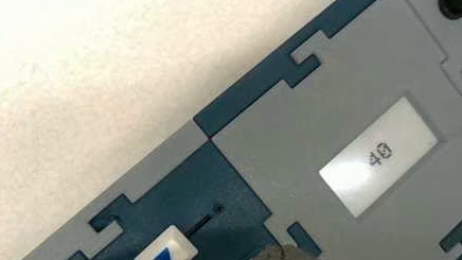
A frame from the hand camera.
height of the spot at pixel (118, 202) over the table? 0.088 m
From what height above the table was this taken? 0.262 m
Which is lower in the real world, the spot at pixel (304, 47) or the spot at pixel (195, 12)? the spot at pixel (195, 12)
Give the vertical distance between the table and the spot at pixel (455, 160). 0.088 m
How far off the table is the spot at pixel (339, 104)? 0.088 m
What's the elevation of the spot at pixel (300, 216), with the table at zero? 0.088 m
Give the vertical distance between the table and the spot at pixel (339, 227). 0.088 m
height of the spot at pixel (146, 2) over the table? 0.000 m
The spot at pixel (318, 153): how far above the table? 0.088 m
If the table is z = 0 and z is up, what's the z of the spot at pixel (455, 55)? 0.089 m
